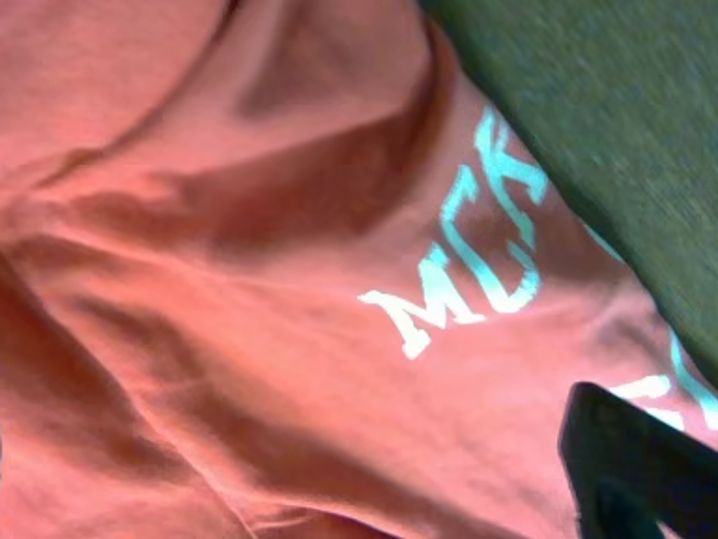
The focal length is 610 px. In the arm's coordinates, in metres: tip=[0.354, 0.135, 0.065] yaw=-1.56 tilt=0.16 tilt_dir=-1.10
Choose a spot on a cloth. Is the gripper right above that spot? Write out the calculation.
Cloth: pixel (152, 186)
Spot straight below the gripper: (241, 227)
Gap right in the image ~ -0.023 m
Gap up in the image ~ 0.012 m
Image right, in the arm's axes = (cos(yaw), sin(yaw)) = (cos(-1.56), sin(-1.56)) = (0.011, -1.000)
Image up, in the arm's axes = (-sin(yaw), cos(yaw)) = (1.000, 0.011)
Move = gap right * image right + gap up * image up = -0.023 * (0.011, -1.000) + 0.012 * (1.000, 0.011) = (0.012, 0.023) m
Goal = tip + move = (0.354, 0.135) + (0.012, 0.023) = (0.366, 0.158) m
Length of the move = sqrt(0.012**2 + 0.023**2) = 0.026 m
Lined up (within 0.02 m)? 0.026 >= 0.02, so no
